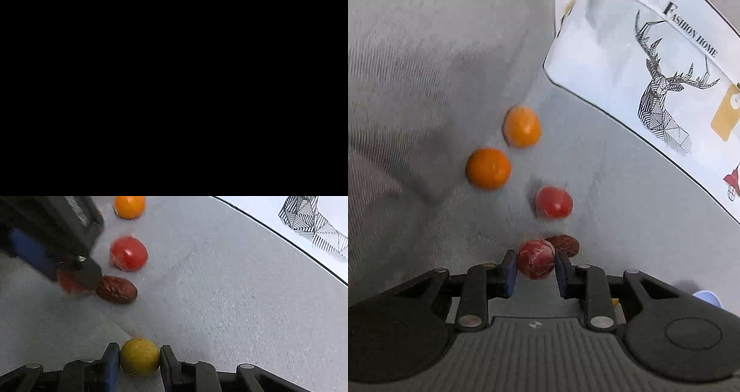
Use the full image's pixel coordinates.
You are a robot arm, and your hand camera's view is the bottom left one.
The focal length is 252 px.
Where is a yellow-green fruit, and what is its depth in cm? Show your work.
Position in the image: (139, 356)
Endpoints: (139, 376), (140, 337)
Span in the image = sqrt((140 - 139)^2 + (376 - 337)^2) = 39 px
Physical span ≈ 2.1 cm
Depth = focal length * physical span / span in the image = 252 * 2.1 / 39 = 13.6 cm
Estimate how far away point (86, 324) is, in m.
0.195
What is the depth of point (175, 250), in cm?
24.2
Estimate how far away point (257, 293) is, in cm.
21.4
